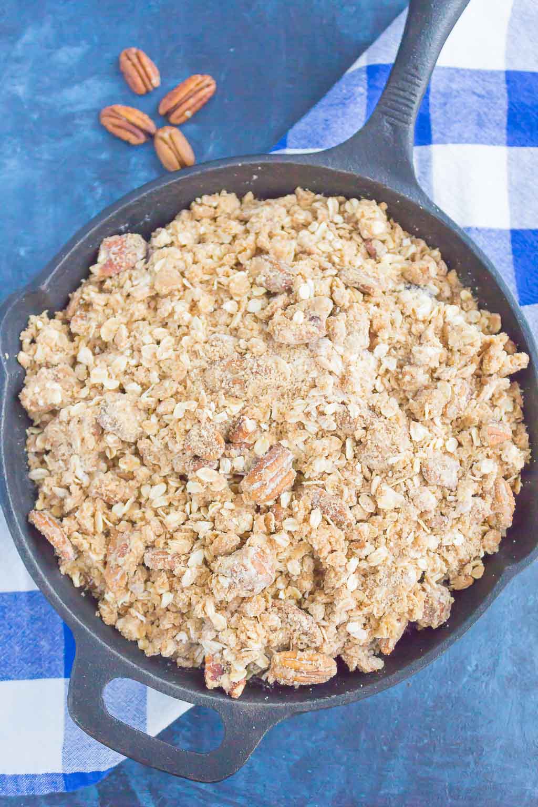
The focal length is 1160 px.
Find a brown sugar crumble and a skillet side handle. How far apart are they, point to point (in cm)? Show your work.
Brown sugar crumble: at (272, 435), depth ≈ 52.6 cm
Skillet side handle: at (151, 746), depth ≈ 52.5 cm
Difference in the image plane ≈ 15.1 cm
Depth difference = 52.6 - 52.5 = 0.1 cm
Straight-line distance = √(difference in the image plane² + depth difference²) = √(15.1² + 0.1²) = 15.1 cm
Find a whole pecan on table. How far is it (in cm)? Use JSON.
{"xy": [187, 97], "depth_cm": 65.1}
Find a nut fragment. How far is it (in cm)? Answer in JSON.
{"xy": [301, 668], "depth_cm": 52.3}
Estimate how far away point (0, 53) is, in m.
0.659
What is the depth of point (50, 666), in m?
0.623
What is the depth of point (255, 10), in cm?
66.5
